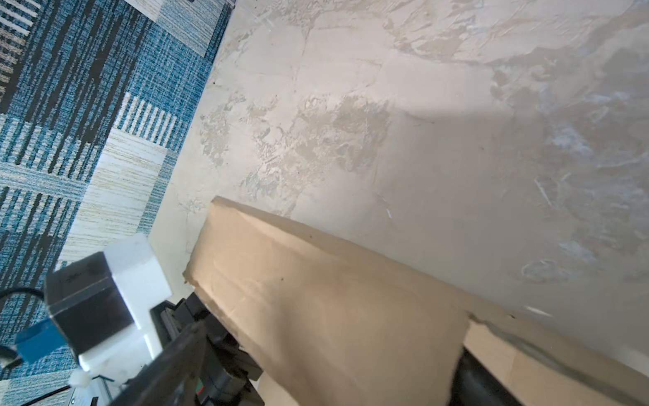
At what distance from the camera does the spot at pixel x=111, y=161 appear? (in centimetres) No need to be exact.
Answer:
53 centimetres, roughly.
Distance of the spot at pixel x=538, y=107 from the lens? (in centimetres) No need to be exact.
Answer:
It's about 22 centimetres away.
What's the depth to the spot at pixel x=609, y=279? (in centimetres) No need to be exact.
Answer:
18 centimetres.
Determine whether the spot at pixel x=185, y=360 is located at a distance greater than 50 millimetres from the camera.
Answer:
Yep.
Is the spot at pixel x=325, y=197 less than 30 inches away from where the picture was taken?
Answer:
Yep.
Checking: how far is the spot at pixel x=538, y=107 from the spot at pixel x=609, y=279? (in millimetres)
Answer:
I get 118 millimetres.
